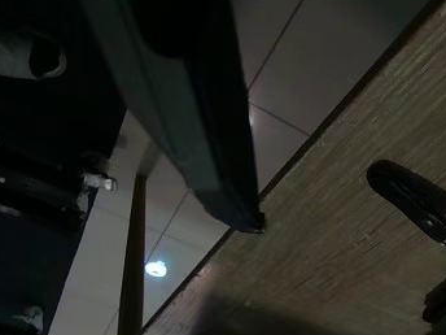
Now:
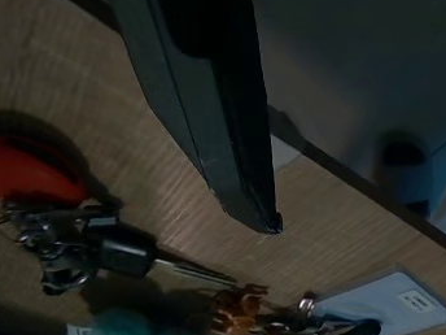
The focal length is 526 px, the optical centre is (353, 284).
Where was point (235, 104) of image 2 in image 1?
on the gripper
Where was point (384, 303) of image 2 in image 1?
out of view
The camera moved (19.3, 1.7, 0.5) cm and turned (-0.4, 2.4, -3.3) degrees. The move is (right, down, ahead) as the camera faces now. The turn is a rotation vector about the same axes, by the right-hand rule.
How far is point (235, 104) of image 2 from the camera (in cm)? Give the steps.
In image 1: it moves with the camera, so can't triangulate
Estimated depth ≈ 7.5 cm
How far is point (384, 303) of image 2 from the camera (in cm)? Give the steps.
In image 1: out of view, so can't triangulate
Estimated depth ≈ 28.2 cm
